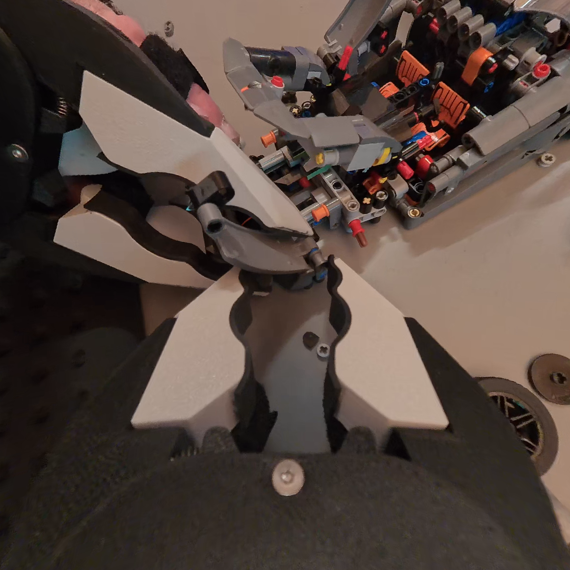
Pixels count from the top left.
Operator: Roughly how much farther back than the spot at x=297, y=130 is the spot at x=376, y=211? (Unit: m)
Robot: 0.044 m.
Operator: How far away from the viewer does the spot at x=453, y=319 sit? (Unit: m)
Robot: 0.150 m.
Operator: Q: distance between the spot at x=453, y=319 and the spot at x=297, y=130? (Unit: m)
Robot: 0.126 m.
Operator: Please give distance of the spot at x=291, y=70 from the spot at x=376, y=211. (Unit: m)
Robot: 0.085 m.
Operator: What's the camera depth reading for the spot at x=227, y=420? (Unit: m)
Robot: 0.070 m.
